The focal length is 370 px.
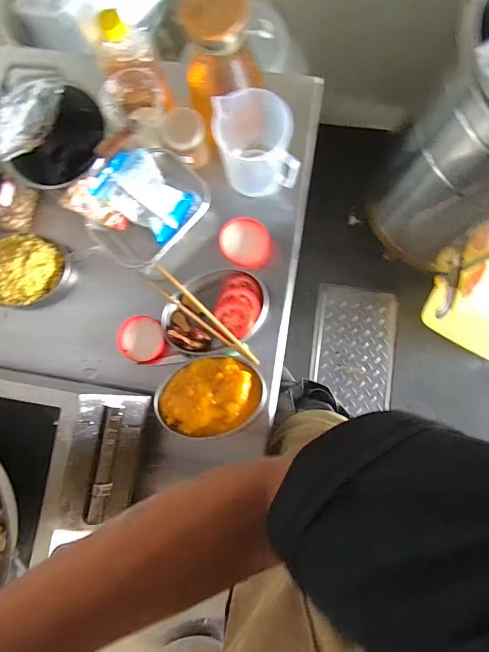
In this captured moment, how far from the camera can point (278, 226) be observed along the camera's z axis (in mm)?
690

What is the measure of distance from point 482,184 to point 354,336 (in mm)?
733

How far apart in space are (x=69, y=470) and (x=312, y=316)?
3.620ft

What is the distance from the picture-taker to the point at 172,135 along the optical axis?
2.064ft

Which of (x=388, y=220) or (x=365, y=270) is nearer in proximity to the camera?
(x=388, y=220)

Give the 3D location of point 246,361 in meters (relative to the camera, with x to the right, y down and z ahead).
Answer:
(0.003, 0.060, 0.621)

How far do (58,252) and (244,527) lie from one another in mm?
602

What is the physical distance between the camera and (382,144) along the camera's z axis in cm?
130.8

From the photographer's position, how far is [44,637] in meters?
0.185

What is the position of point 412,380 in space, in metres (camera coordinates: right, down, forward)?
(0.647, 0.208, 1.437)

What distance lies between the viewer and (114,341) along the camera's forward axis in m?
0.660

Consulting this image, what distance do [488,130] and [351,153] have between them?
0.696 metres

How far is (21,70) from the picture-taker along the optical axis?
27.91 inches

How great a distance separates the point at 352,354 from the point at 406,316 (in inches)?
10.17

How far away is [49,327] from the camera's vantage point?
2.232 feet

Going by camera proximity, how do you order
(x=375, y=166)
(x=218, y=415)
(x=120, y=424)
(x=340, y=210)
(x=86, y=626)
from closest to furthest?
(x=86, y=626) → (x=120, y=424) → (x=218, y=415) → (x=375, y=166) → (x=340, y=210)

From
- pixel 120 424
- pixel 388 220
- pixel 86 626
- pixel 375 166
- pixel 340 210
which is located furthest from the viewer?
pixel 340 210

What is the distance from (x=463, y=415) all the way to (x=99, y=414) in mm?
1404

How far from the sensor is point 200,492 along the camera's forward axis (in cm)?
24.7

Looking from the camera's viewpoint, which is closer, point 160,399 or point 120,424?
point 120,424

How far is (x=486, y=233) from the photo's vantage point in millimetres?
1086

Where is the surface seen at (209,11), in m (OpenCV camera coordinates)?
(-0.045, -0.406, 0.483)

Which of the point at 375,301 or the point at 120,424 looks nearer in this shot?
the point at 120,424
